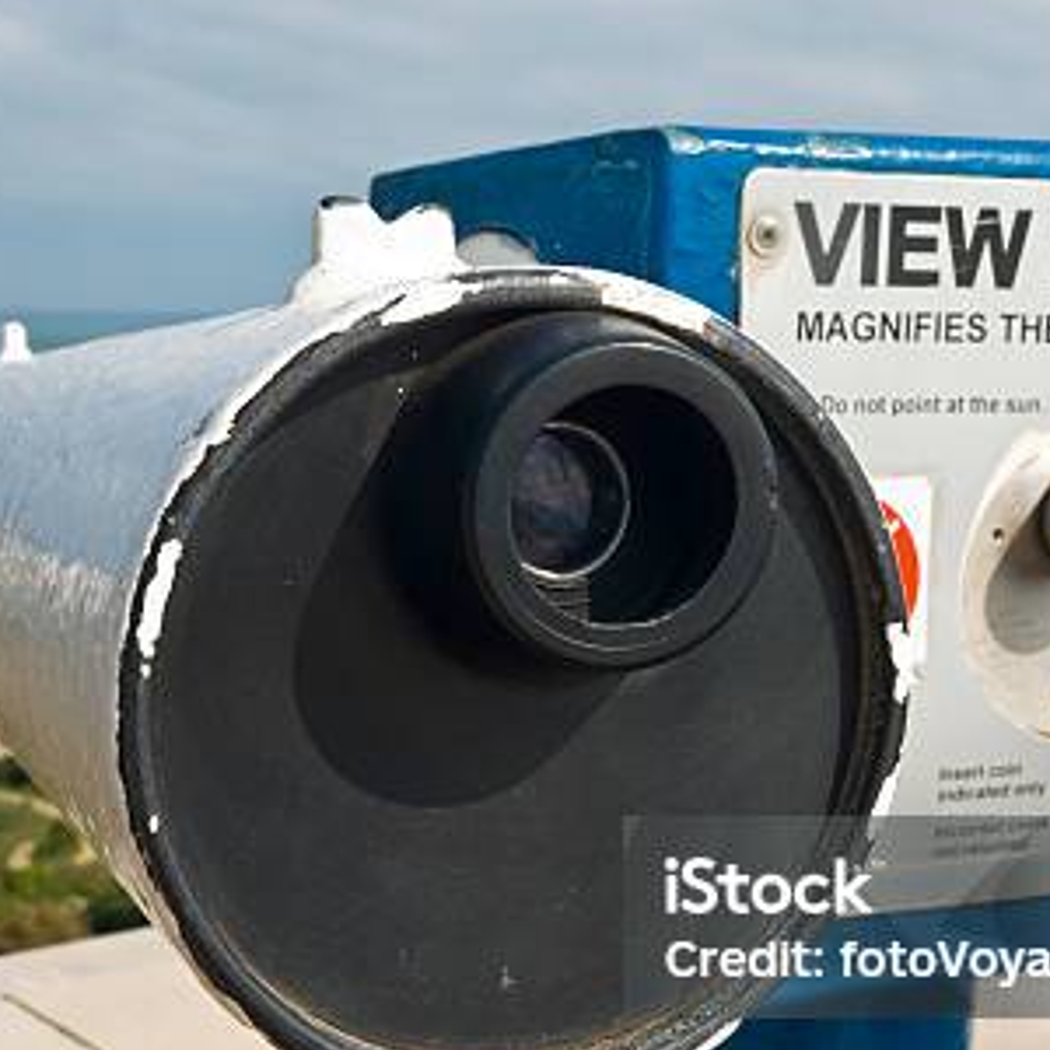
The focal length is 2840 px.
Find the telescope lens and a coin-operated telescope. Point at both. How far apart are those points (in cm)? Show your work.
Telescope lens: at (568, 502), depth ≈ 65.7 cm
Coin-operated telescope: at (411, 638), depth ≈ 65.4 cm
Difference in the image plane ≈ 4.8 cm
Depth difference = 65.7 − 65.4 = 0.3 cm
Distance = √(difference in the image plane² + depth difference²) = √(4.8² + 0.3²) = 4.8 cm
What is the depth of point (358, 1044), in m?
0.653
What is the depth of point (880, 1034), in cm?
84.0
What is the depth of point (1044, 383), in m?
0.780
